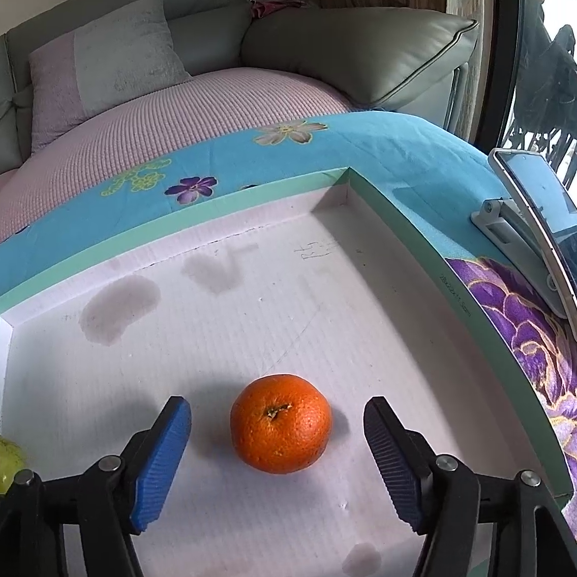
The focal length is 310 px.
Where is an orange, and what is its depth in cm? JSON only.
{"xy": [280, 415], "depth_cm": 10.3}
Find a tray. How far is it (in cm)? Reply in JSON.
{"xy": [286, 275], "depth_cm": 18.0}
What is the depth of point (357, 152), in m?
0.259
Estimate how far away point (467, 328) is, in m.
0.131
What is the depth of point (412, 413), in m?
0.128
